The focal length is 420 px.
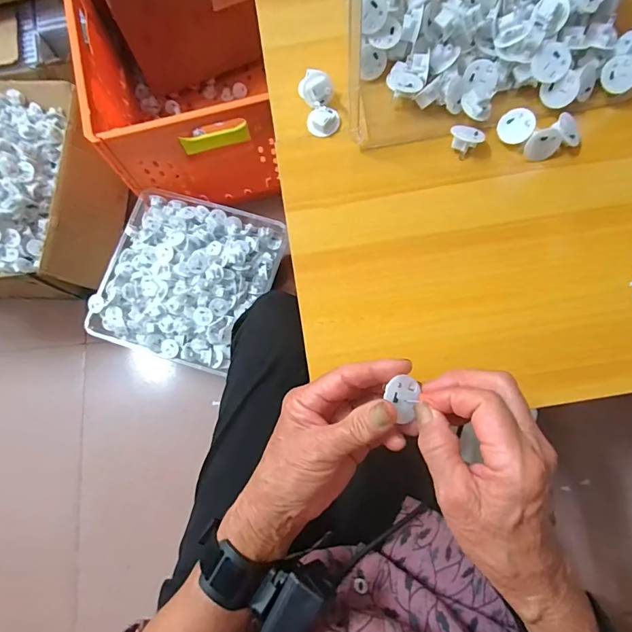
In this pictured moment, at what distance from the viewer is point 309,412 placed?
0.297 meters

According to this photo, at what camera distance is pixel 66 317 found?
107.6 centimetres

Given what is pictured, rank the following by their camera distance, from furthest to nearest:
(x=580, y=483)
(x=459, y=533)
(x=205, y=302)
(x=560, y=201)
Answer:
1. (x=580, y=483)
2. (x=205, y=302)
3. (x=560, y=201)
4. (x=459, y=533)

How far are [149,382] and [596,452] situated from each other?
93.6cm

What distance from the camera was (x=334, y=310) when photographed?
0.379 m

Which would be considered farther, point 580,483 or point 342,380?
point 580,483

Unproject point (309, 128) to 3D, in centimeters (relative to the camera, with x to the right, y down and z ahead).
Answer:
(-0.7, -19.3, 42.6)

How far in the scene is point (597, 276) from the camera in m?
0.388

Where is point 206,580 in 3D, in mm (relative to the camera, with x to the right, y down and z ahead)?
(-76, 184, 288)

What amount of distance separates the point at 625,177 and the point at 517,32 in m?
0.171

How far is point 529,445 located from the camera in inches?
9.35

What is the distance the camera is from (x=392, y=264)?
15.39 inches

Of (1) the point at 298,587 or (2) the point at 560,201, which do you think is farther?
(2) the point at 560,201

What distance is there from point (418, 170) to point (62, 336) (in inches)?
40.79

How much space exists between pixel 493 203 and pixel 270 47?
294 millimetres

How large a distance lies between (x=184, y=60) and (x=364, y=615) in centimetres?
105.7

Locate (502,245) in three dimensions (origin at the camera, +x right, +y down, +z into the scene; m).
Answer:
(0.179, -0.067, 0.398)

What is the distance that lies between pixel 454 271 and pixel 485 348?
3.01 inches

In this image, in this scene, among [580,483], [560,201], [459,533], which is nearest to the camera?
[459,533]

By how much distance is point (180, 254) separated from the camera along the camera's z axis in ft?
2.480

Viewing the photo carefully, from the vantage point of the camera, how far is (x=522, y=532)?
0.756 feet

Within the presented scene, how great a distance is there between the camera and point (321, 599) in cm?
27.9

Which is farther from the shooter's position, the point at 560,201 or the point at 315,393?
the point at 560,201
